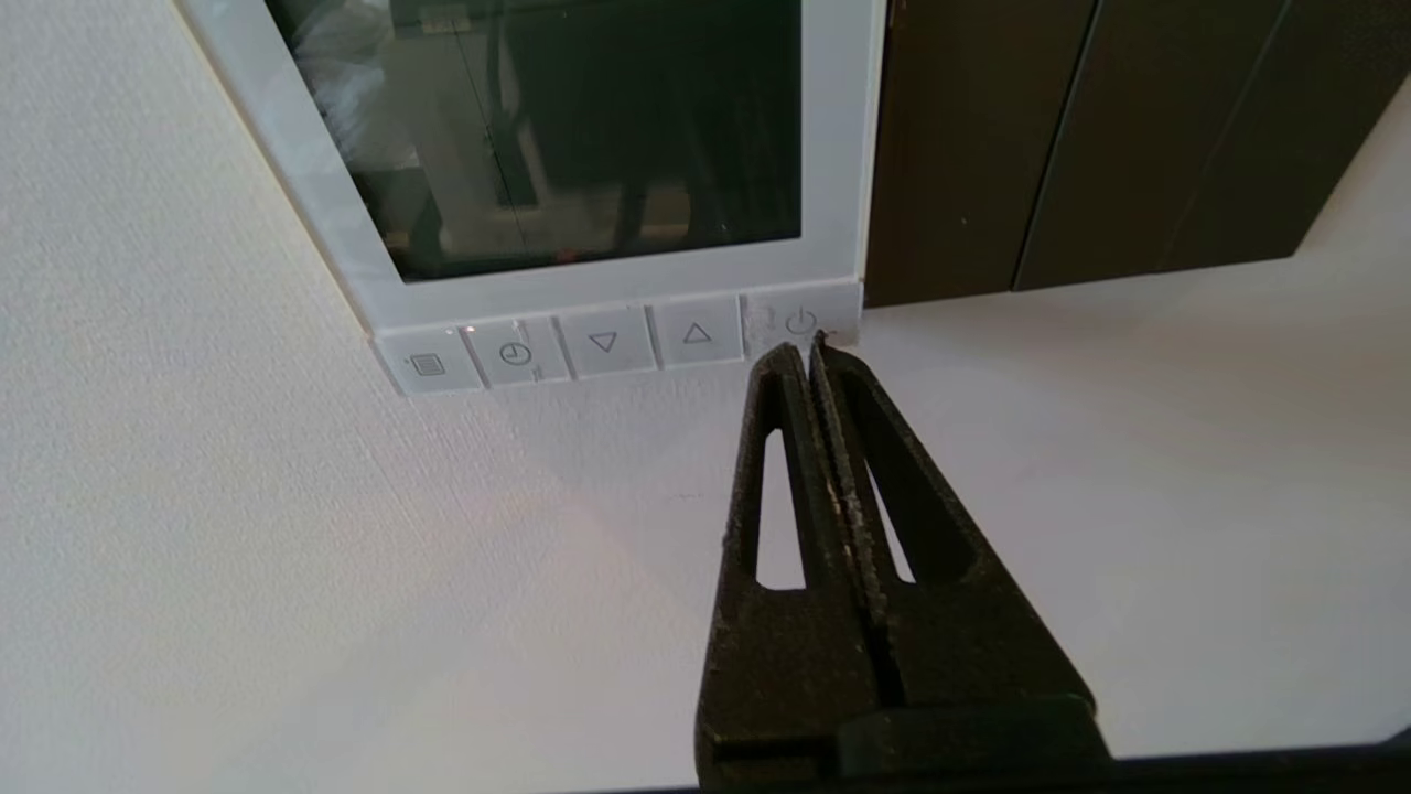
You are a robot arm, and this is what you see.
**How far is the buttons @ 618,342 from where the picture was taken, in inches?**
4.9 in

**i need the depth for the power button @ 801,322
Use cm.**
12.2 cm

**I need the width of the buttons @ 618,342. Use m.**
0.015 m

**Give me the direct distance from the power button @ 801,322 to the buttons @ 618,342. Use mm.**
32 mm

